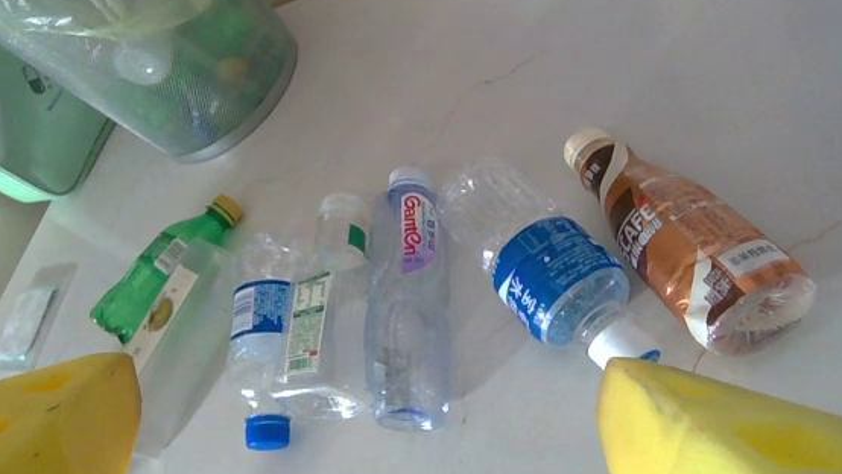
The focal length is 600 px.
Query: Would the horizontal pixel coordinate of the centre be larger than that of the blue-capped bottle at column 557, row 278?
Result: no
Query: If the green bottle at column 125, row 307 is ranked as less distant from the camera than the blue-capped bottle at column 557, row 278, is that ranking wrong or correct?
Result: wrong
Query: Which side of the green bottle at column 125, row 307, right or left from the camera's view, is farther from the blue-capped bottle at column 557, row 278 for a hand to reach in?
Result: left
Query: In a mirror-image copy of this photo, is the green bottle at column 125, row 307 to the right or left of the brown bottle at column 719, row 274?
Result: right
Query: If this picture were projected onto a translucent screen, which side would the brown bottle at column 719, row 274 be on for someone watching from behind it: right or left?
Result: left
Query: Does the brown bottle at column 719, row 274 fail to be farther from the camera than the green bottle at column 125, row 307?
Result: yes
